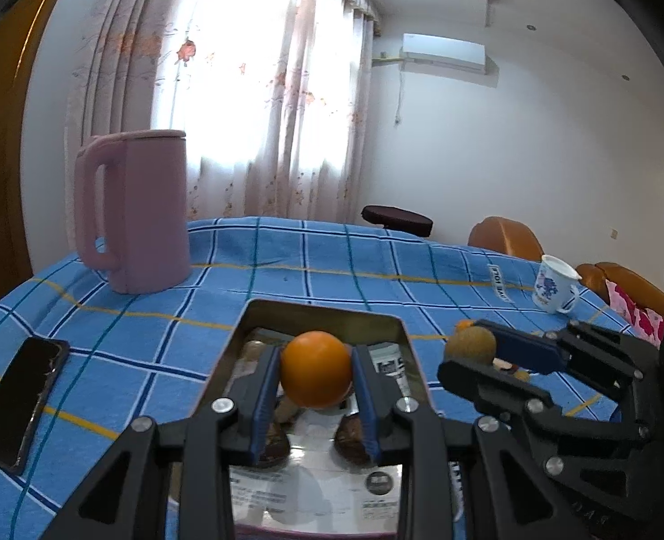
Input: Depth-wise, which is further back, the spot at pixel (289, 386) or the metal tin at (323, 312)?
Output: metal tin at (323, 312)
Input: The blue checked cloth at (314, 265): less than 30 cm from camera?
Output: nope
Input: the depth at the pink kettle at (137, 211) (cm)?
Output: 27.0
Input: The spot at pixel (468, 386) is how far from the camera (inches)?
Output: 3.9
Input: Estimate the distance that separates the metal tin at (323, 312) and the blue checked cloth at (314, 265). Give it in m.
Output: 0.188
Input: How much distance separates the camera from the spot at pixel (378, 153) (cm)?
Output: 249.1
